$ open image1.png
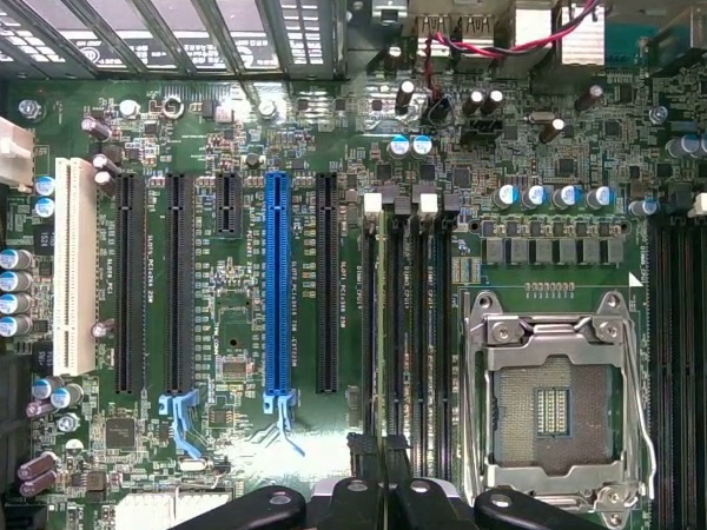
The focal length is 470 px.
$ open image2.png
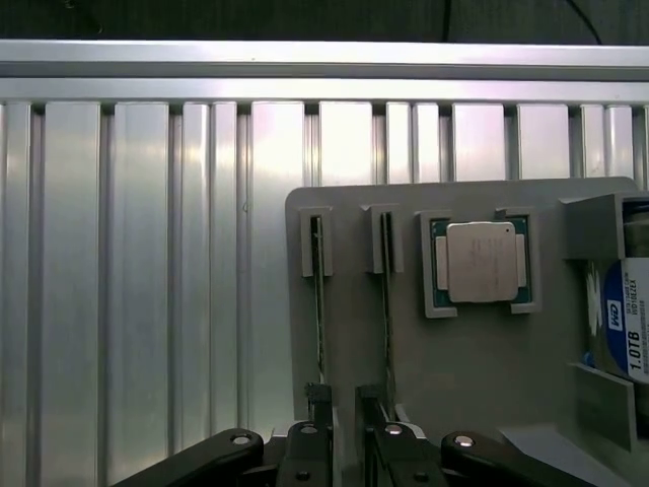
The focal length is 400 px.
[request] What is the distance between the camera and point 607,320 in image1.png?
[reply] 7.7 inches.
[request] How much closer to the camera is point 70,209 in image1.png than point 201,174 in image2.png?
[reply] 2.1 inches.
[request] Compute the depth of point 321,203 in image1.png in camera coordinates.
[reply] 7.7 inches.
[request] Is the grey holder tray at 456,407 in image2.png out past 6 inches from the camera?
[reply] Yes.
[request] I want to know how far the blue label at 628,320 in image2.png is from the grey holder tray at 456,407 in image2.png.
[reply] 3.8 inches.
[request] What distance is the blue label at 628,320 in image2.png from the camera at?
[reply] 7.6 inches.
